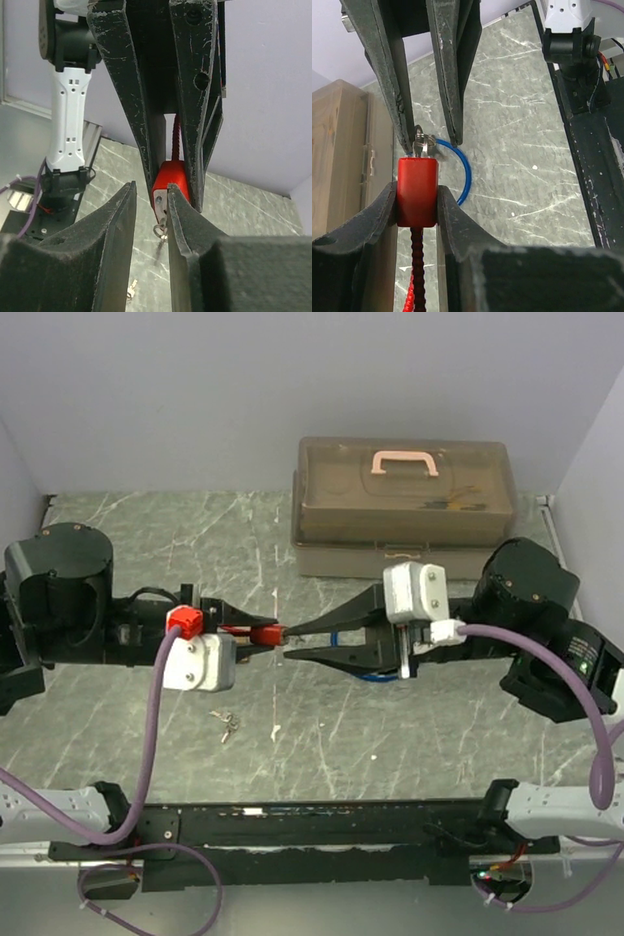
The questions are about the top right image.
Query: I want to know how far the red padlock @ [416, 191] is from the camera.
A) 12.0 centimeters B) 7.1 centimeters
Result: A)
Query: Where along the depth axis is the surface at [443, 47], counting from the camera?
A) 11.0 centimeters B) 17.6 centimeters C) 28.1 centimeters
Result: A)
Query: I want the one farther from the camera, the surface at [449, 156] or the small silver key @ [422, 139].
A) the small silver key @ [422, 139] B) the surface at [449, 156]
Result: B)
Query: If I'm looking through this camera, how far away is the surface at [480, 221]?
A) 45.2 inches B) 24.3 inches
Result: B)
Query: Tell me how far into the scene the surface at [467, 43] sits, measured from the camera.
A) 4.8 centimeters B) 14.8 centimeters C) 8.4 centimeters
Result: B)
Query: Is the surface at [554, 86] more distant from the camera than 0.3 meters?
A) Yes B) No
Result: A)
